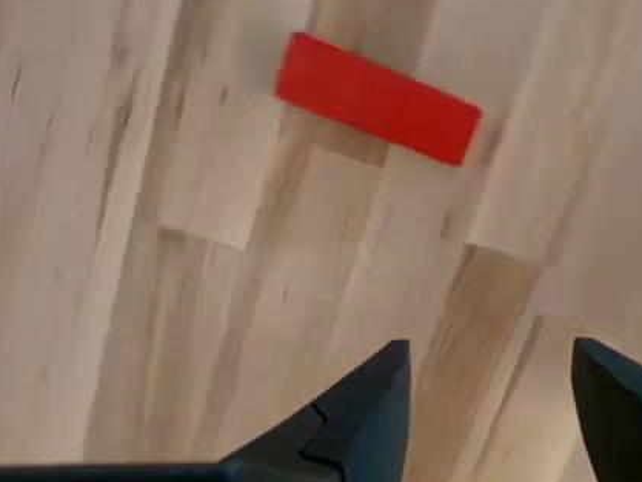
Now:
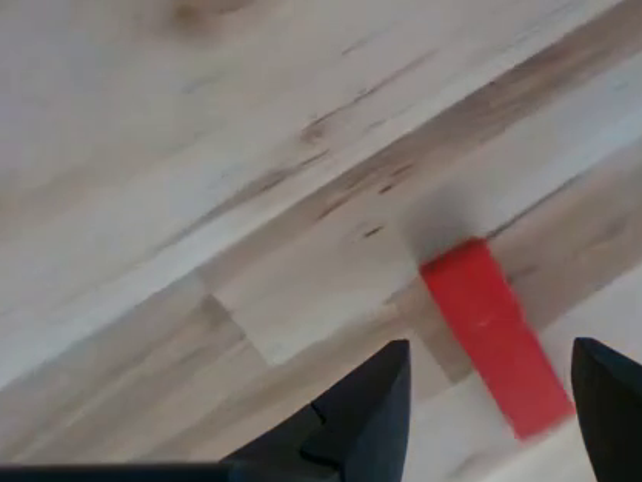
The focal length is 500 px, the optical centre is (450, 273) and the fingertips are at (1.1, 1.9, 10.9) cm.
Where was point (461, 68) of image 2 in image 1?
out of view
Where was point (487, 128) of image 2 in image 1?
out of view
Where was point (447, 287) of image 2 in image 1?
[305, 85]
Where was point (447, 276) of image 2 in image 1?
[297, 75]
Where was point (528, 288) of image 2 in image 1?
[375, 45]
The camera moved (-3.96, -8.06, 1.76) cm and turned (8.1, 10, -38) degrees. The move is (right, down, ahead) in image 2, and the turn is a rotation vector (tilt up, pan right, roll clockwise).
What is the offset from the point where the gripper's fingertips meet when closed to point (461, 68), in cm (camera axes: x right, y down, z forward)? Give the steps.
In image 1: out of view, so can't triangulate
Depth by eye ≈ 16.6 cm
Right of the camera = (x - centre x) × depth / focal length = (461 - 450) × 16.6 / 500 = 0.4 cm
Down from the camera = (y - centre y) × depth / focal length = (68 - 273) × 16.6 / 500 = -6.8 cm
From the fingertips = (right, down, depth) - fingertips = (0.4, -6.8, 16.6) - (1.1, 1.9, 10.9) = (-0.7, -8.7, 5.7) cm
Between the fingers? no
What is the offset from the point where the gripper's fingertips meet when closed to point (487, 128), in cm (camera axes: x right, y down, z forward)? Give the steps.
In image 1: out of view, so can't triangulate
Depth by eye ≈ 17.3 cm
Right of the camera = (x - centre x) × depth / focal length = (487 - 450) × 17.3 / 500 = 1.3 cm
Down from the camera = (y - centre y) × depth / focal length = (128 - 273) × 17.3 / 500 = -5.0 cm
From the fingertips = (right, down, depth) - fingertips = (1.3, -5.0, 17.3) - (1.1, 1.9, 10.9) = (0.2, -6.9, 6.4) cm
Between the fingers? no
